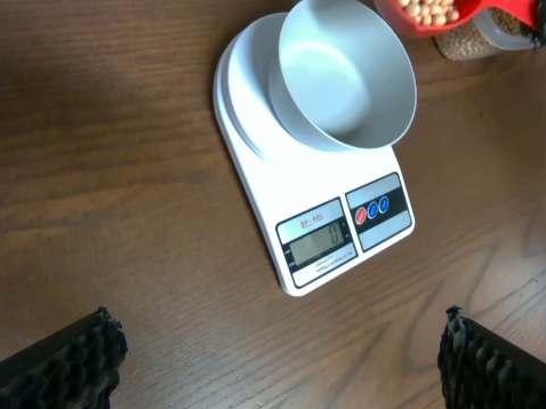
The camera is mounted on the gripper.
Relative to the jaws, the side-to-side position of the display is 32 mm right.
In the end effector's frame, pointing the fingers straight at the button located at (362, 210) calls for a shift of 69 mm right and 77 mm down.
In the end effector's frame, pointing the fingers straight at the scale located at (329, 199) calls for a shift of 38 mm right and 61 mm down.
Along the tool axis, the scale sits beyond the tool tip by 214 mm.
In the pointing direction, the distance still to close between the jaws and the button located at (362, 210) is 225 mm.
